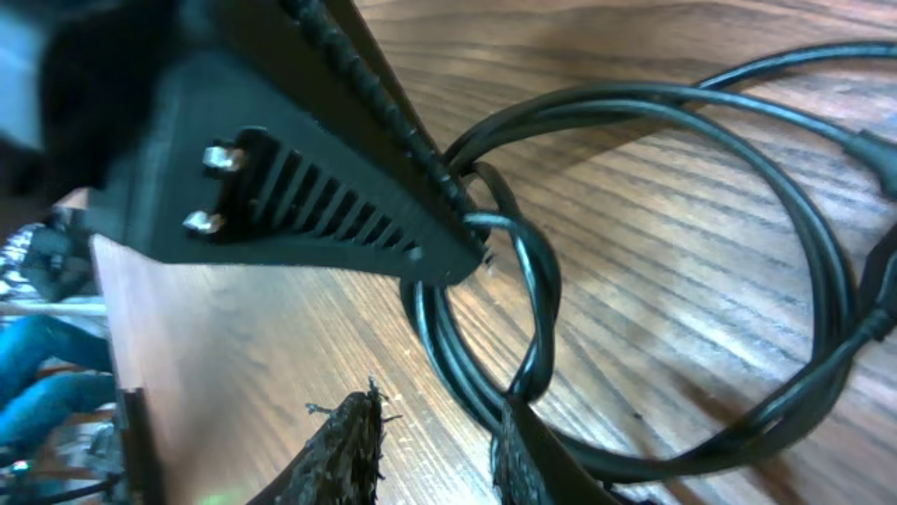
For the TCP to reach the small plug located at (871,147), what translation is needed in the TCP frame? (Unit: mm) Use a full sentence.
The TCP reaches the small plug located at (871,147) after a tool-frame translation of 111 mm right, 47 mm up and 47 mm forward.
